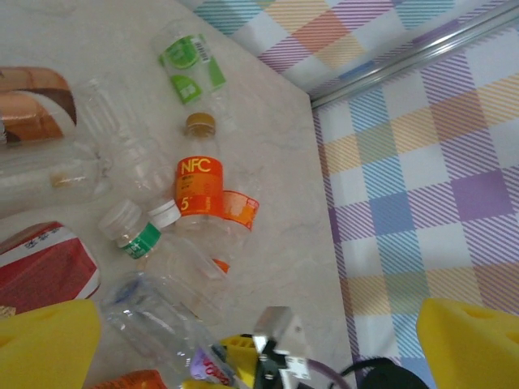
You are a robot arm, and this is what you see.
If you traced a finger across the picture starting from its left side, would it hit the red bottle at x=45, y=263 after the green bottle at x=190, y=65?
No

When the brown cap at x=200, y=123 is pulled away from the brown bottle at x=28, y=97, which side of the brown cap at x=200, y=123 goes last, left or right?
Left

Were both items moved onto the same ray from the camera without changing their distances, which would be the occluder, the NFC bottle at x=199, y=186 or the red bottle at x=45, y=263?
The red bottle

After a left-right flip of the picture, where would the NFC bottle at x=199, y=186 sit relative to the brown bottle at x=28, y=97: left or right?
Left

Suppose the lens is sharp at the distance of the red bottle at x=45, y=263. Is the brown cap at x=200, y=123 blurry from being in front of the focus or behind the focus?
Behind the focus

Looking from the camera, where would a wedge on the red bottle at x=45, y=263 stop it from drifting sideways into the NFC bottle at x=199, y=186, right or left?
Right

